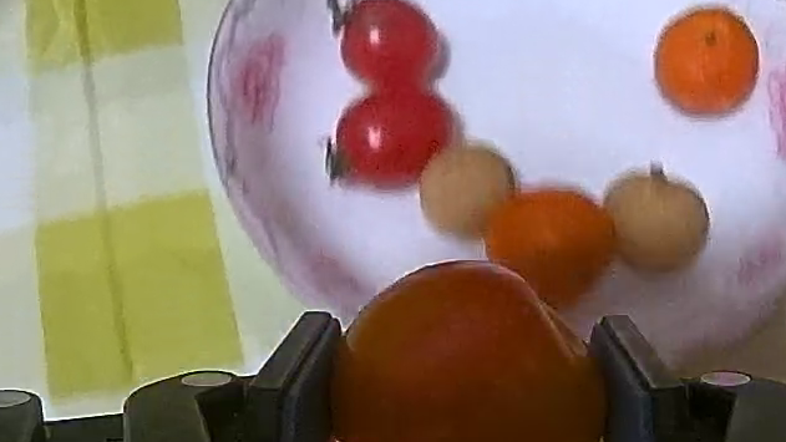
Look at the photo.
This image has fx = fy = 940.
Question: Suppose the picture is drawn on a screen starting at its top row. Which shows up first, the red tomato at (391, 132) or the larger orange-red tomato at (467, 402)?
Answer: The red tomato

Question: Does the red tomato at (391, 132) fall short of being as close to the camera as the larger orange-red tomato at (467, 402)?
Answer: Yes

Question: Would a camera move just long enough to touch the larger orange-red tomato at (467, 402) be too short to touch the red tomato at (391, 132)?
Answer: Yes

